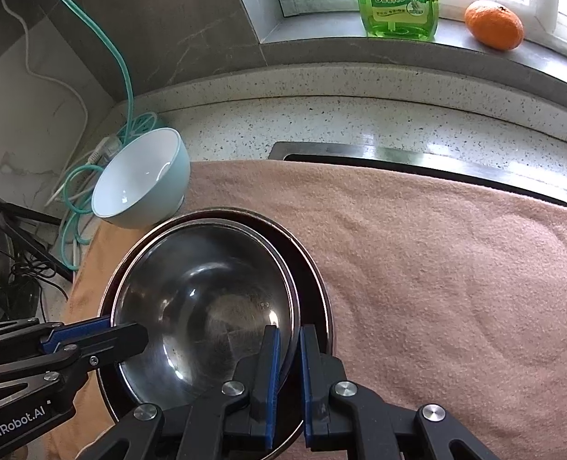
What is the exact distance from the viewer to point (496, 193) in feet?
0.608

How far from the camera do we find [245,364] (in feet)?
0.307

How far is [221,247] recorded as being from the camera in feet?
0.512

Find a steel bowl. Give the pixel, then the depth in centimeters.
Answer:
[205, 303], 16.4 centimeters

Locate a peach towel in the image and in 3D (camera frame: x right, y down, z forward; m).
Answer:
(471, 308), at (0.126, 0.049, 0.154)

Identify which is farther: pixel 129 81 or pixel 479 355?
pixel 129 81

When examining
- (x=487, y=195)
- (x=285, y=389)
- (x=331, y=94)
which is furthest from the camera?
(x=331, y=94)

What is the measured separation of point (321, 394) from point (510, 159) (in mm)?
320

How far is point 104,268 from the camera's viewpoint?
0.864 feet

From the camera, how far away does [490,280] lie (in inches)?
6.19

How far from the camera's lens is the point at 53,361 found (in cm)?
8.0

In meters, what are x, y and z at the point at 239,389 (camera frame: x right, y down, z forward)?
(-0.014, 0.047, 0.074)

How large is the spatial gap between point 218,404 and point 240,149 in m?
0.314

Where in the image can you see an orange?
[493, 23]

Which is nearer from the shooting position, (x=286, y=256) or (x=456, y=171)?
(x=286, y=256)

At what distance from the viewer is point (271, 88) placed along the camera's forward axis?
0.366 metres

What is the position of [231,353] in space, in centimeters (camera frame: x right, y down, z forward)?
(-3.0, 7.0, 15.0)

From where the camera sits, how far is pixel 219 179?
0.275 metres

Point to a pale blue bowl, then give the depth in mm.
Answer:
(140,180), 271 mm

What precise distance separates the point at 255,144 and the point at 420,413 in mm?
328

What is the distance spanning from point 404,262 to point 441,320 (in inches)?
1.90

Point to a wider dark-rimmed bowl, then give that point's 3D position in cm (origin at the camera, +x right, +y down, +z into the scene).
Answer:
(314, 289), at (1.3, 2.6, 12.0)
